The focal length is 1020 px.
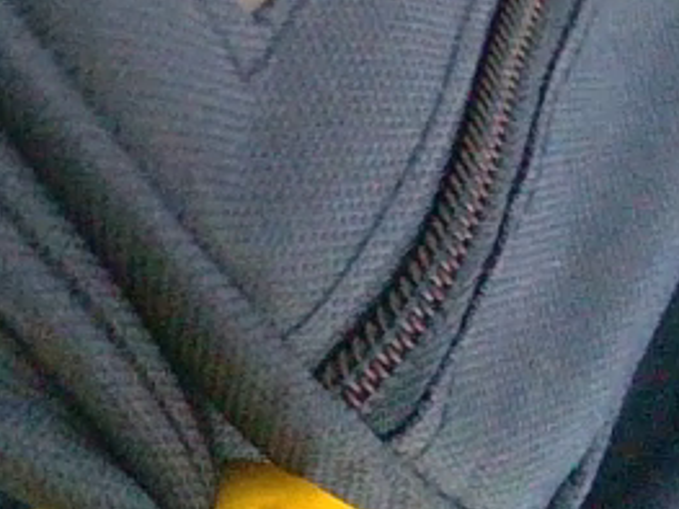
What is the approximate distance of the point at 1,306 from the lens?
0.239 feet

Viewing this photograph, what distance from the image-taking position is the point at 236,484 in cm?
8.7

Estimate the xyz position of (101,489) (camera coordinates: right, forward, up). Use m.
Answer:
(-0.018, 0.077, -0.018)

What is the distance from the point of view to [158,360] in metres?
0.09

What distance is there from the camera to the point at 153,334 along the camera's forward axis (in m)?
0.09

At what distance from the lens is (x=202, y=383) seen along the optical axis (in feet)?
0.29

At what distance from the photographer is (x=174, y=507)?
8.1 centimetres

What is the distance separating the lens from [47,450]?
74 millimetres

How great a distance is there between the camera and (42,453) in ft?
0.24
